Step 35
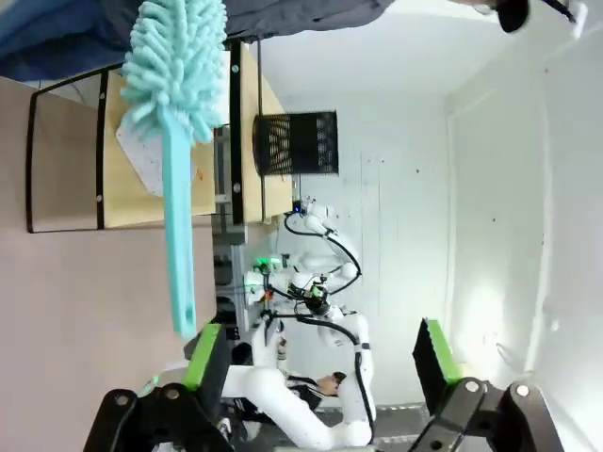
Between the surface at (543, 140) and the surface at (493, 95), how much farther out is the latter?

About 0.65m.

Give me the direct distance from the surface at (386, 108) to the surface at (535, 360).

Somewhere around 3.04m.

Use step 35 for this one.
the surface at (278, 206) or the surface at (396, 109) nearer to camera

The nearer one is the surface at (278, 206).

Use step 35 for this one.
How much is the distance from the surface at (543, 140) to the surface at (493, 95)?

Close to 0.90m.

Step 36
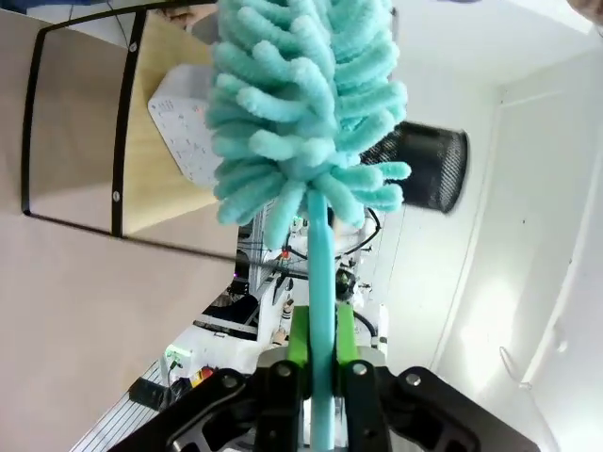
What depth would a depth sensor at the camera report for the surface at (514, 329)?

I'd estimate 2.44m.

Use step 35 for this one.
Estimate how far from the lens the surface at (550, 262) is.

1.91m or so.

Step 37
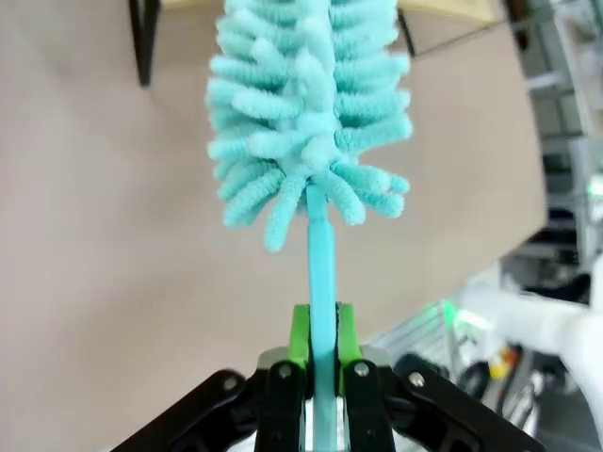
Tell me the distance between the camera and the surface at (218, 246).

Around 0.37m.

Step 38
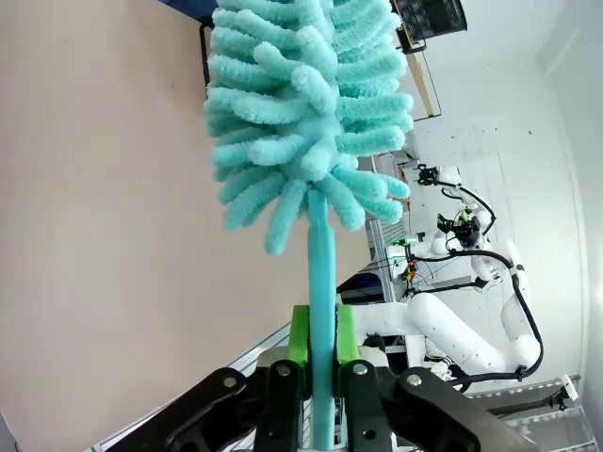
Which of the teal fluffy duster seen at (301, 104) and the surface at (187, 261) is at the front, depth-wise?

Closer: the teal fluffy duster seen at (301, 104)

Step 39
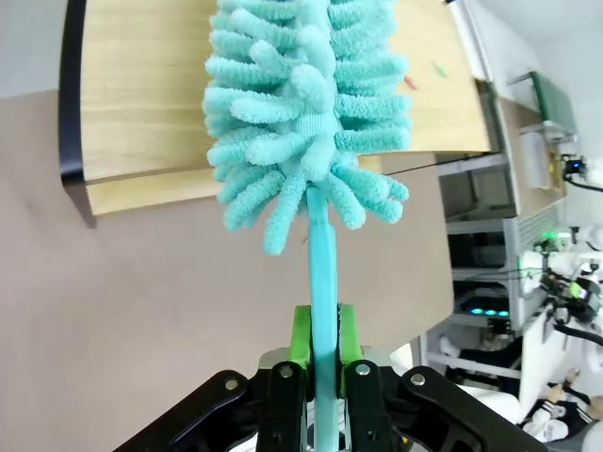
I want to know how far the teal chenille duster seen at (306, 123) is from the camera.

Roughly 0.10m.

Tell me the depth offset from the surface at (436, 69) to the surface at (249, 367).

The surface at (249, 367) is farther by 0.28m.

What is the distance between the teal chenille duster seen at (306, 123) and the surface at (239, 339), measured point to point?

The distance is about 0.49m.

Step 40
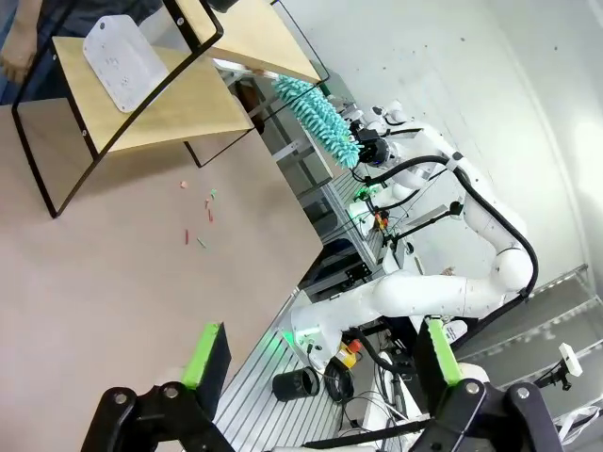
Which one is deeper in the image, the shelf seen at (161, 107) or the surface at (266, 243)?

I'd go with the surface at (266, 243).

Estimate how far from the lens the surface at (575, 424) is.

Roughly 0.93m from the viewpoint.

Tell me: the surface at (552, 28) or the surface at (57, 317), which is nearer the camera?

It's the surface at (57, 317).

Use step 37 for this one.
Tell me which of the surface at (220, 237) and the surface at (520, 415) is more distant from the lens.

The more distant is the surface at (520, 415).

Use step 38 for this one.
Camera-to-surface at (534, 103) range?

About 3.03m from the camera.

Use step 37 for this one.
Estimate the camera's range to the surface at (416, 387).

Roughly 0.09m from the viewpoint.

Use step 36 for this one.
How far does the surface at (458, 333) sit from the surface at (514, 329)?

I'd say 1.22m.

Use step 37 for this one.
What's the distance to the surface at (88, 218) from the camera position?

Its depth is about 0.30m.

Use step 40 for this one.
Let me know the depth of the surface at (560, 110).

The camera is 2.43m from the surface at (560, 110).

